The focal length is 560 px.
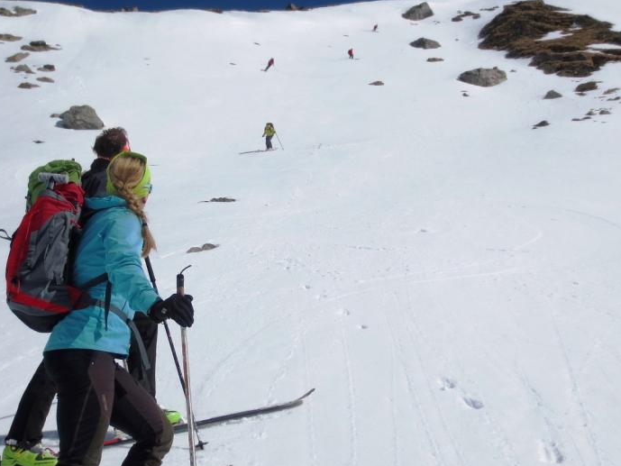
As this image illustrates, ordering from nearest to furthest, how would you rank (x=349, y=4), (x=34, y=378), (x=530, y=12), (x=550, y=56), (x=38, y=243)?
(x=38, y=243) → (x=34, y=378) → (x=550, y=56) → (x=530, y=12) → (x=349, y=4)

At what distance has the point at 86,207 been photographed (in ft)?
9.16

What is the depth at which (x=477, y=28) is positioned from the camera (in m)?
42.7

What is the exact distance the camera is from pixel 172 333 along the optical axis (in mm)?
6516

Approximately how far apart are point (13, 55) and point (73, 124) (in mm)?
13565

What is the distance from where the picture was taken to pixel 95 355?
2605 mm

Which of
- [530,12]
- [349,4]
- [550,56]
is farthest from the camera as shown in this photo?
[349,4]

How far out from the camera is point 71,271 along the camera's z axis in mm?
2668

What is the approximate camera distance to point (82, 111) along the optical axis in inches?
927

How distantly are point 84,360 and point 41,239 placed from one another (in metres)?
0.60

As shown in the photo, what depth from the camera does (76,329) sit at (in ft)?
8.56

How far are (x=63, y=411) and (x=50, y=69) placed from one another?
108ft

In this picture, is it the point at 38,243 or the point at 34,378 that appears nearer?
the point at 38,243

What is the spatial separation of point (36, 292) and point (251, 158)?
58.9 feet

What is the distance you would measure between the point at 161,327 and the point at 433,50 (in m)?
34.8

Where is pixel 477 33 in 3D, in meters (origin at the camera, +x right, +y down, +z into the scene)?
(11.88, -14.52, 41.33)

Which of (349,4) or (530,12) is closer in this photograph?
(530,12)

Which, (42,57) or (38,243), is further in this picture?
(42,57)

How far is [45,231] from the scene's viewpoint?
2.52 m

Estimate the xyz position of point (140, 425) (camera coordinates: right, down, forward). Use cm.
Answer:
(-88, 98, 280)

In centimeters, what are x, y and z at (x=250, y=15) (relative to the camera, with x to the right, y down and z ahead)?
(-545, -1898, 4780)

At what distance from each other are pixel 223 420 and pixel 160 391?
3.12ft

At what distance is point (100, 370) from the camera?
8.54ft
